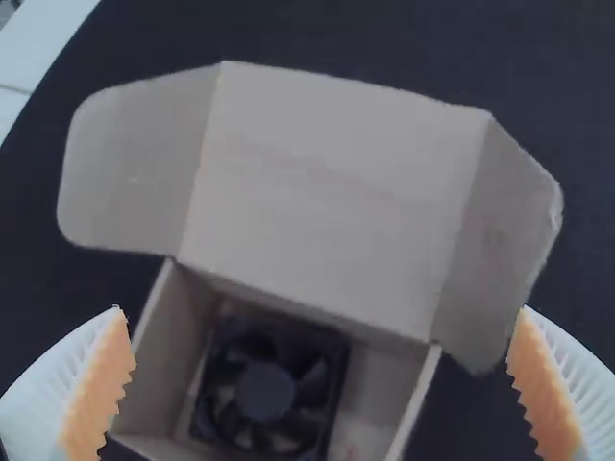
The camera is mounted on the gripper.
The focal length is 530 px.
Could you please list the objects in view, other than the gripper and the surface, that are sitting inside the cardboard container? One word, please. Fan
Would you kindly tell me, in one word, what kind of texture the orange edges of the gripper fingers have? Ridged
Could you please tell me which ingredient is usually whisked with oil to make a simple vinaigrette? Vinegar, usually
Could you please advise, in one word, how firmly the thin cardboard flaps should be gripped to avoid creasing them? Gently
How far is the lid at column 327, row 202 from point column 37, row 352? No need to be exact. 13 inches
